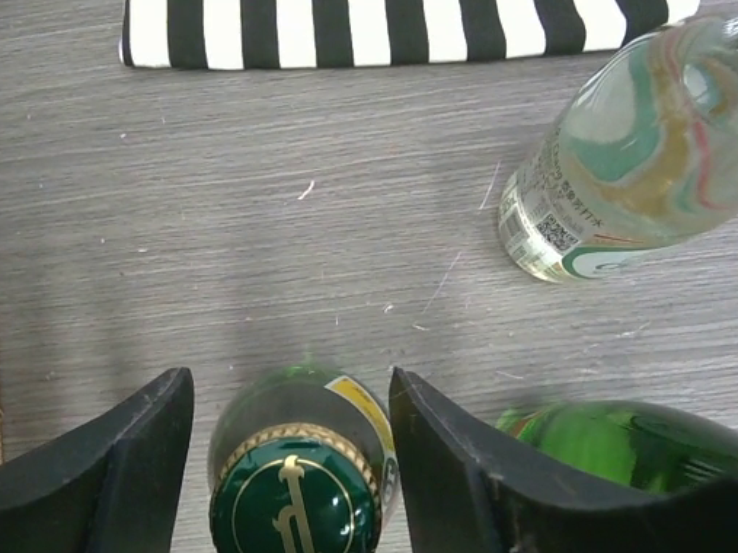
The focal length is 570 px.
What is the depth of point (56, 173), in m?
0.297
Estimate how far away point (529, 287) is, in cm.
27.7
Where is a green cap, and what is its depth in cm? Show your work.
Position in the image: (294, 512)
Opposite edges: (210, 513), (380, 513)
Apparent size = 380 - 210 = 170 px
True size ≈ 3.0 cm
Depth = focal length · true size / apparent size = 570 · 3.0 / 170 = 10.1 cm
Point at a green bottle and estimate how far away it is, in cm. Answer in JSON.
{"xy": [649, 447], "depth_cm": 16.8}
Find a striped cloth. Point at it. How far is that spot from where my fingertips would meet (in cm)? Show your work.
Where the fingertips would meet: pixel (289, 383), depth ≈ 14.9 cm
Striped cloth: pixel (197, 13), depth ≈ 29.6 cm
Forward = object depth - fingertip depth = 29.6 - 14.9 = 14.7 cm
Right of the fingertips ≈ -5.0 cm
Down from the fingertips ≈ -17.5 cm
Distance = √(forward² + right² + down²) = √(14.7² + (-5.0)² + (-17.5)²) = 23.4 cm
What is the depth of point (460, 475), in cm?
8.7
